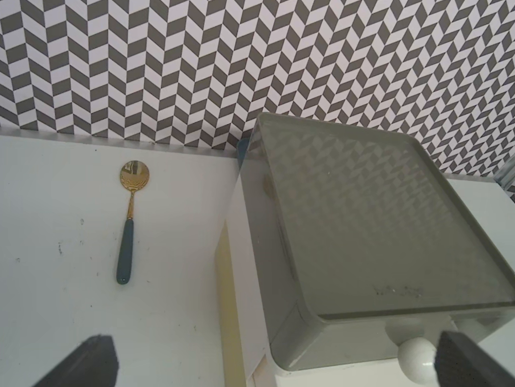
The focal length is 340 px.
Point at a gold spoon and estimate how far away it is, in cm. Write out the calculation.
Position in the image: (134, 175)
Endpoints: (131, 273), (135, 160)
Span in the image = √((135 - 131)² + (273 - 160)²) = 113 px
Physical span ≈ 16.4 cm
Distance = focal length · physical span / span in the image = 340 · 16.4 / 113 = 49.3 cm
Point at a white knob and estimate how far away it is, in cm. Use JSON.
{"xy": [417, 352], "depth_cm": 24.6}
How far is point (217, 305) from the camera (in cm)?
42.1
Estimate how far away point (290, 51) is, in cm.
55.4
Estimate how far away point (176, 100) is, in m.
0.563
